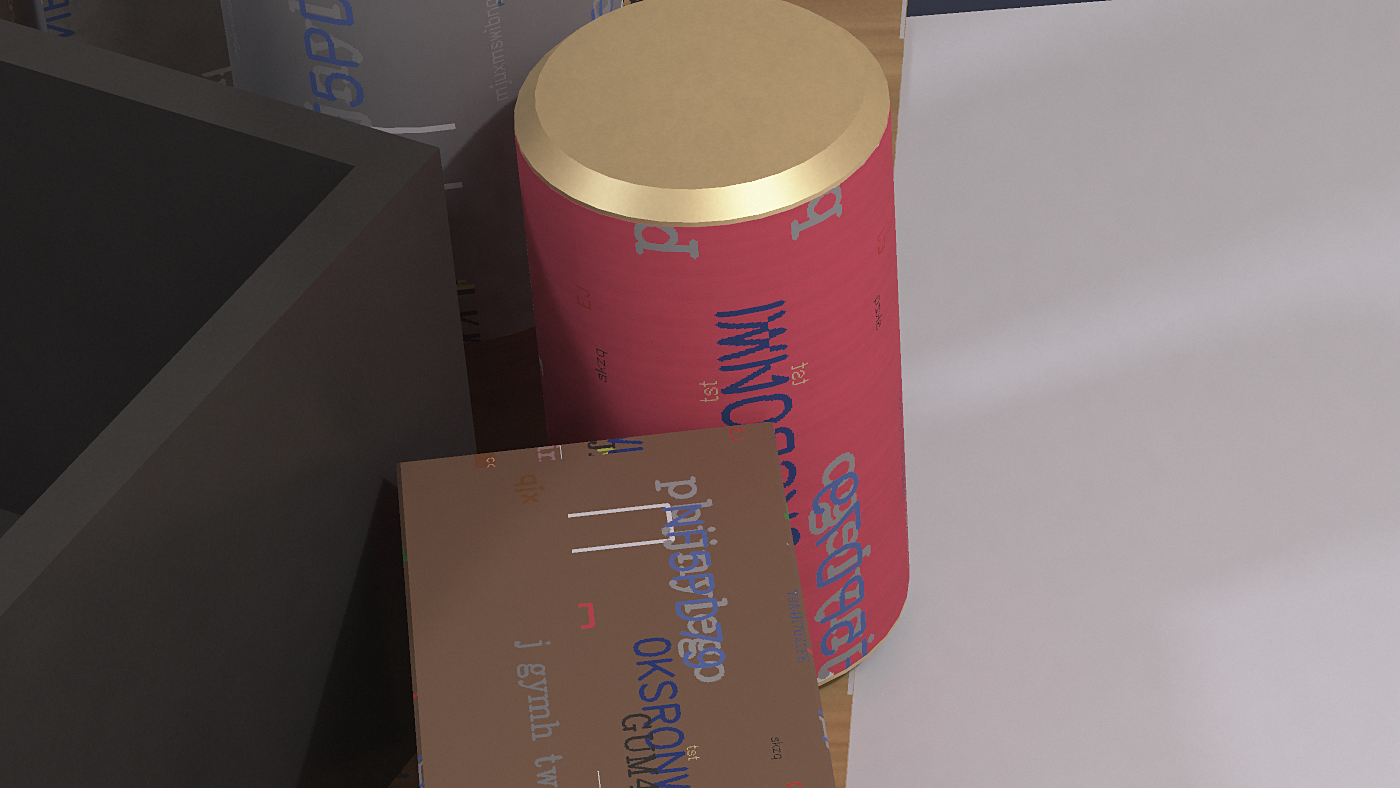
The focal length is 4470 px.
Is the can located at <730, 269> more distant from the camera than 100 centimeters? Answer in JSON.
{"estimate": false}
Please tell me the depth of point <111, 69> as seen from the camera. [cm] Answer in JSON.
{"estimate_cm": 80}
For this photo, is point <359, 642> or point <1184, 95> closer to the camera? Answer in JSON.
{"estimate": "point <359, 642>"}
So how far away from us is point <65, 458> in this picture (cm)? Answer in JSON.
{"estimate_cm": 87}
